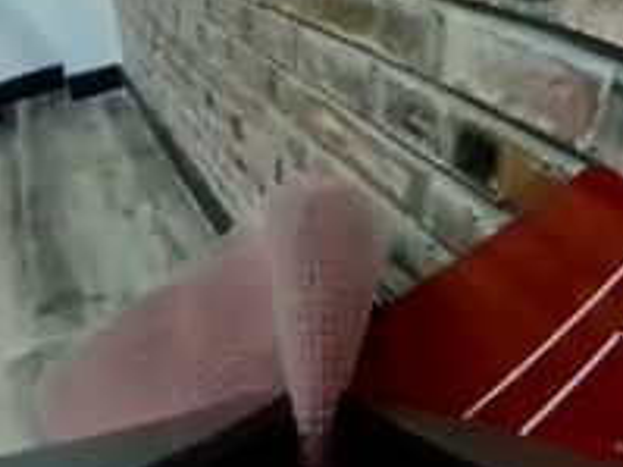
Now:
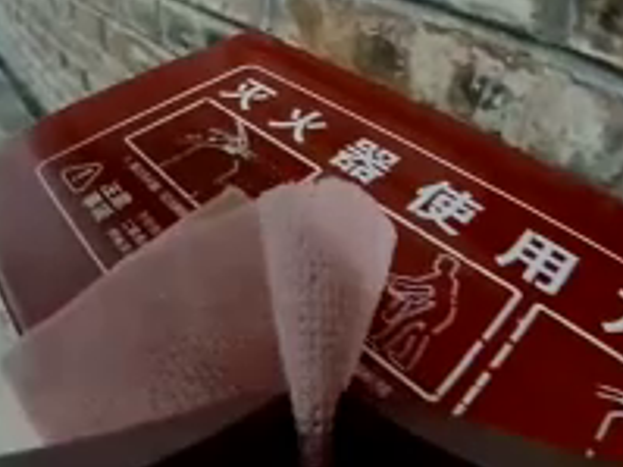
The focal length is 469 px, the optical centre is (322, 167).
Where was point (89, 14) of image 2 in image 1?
[255, 59]
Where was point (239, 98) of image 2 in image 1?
out of view
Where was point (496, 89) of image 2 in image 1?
out of view
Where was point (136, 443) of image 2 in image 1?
on the gripper
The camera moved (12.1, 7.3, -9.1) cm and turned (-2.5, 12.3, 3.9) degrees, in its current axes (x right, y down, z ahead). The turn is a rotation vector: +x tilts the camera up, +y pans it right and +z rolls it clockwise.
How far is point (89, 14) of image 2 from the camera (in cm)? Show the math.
Match in image 1: (255, 59)
Lens distortion: too large to triangulate
Estimated depth ≈ 59.8 cm
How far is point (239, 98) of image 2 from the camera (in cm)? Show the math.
Match in image 1: out of view, so can't triangulate
Estimated depth ≈ 23.0 cm
